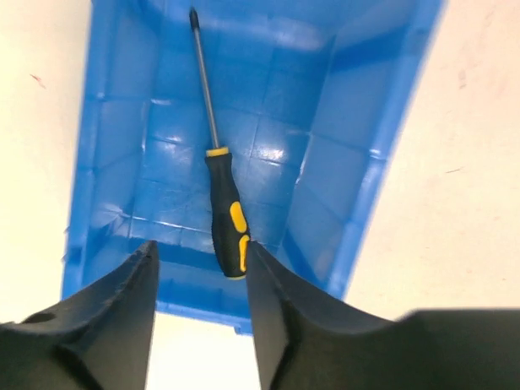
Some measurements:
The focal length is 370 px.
In the direction the gripper is pointing, how far off is the screwdriver?
A) 159 mm
B) 86 mm
Answer:
B
Camera view: the screwdriver left or right of the gripper?
A) left
B) right
Answer:
B
